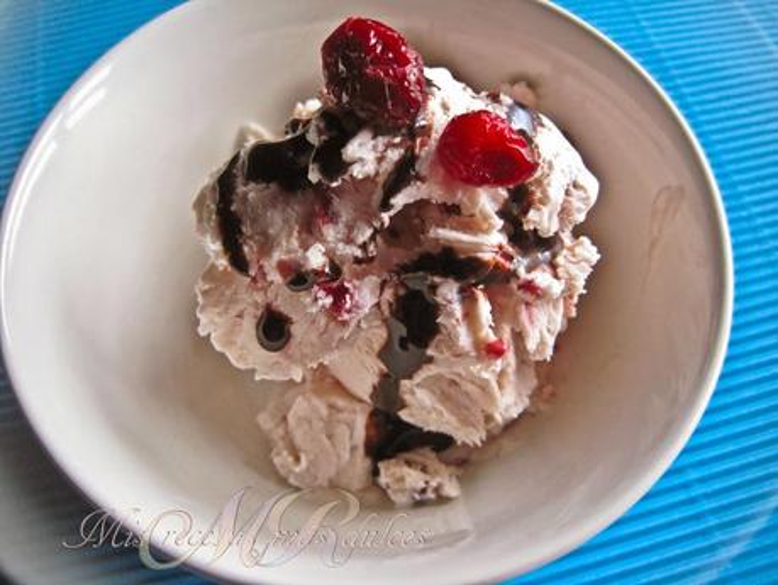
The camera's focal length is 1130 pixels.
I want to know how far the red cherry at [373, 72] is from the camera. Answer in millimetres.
217 millimetres
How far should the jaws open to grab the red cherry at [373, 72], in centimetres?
1.8 centimetres
